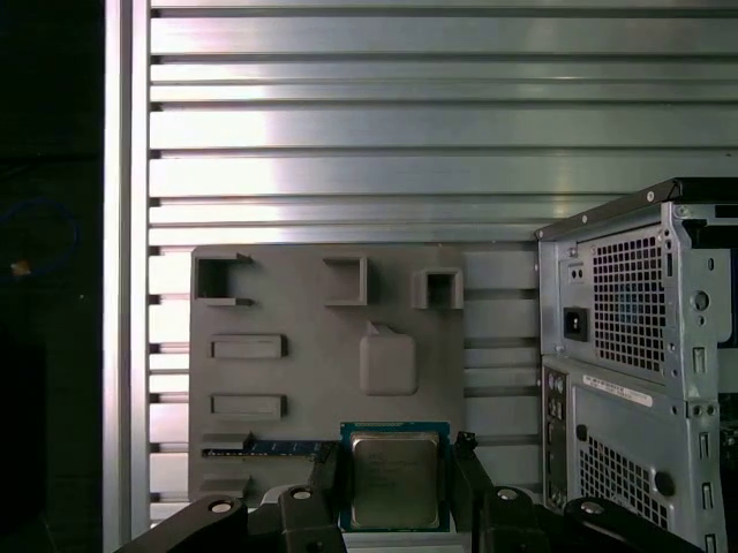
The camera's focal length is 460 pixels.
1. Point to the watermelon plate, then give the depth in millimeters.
No watermelon plate visible.
2. What's the depth of the spot at <381, 494> in this frame (millimeters)? Just the number.
149
3. Give the pixel coordinates of the cpu.
<394, 479>
4. Locate a grey tray with one point.
<290, 379>
5. Not the pixel distance, the real one: how far is the spot at <378, 39> from the spot at <627, 312> (millimeters)? Just the number.
288
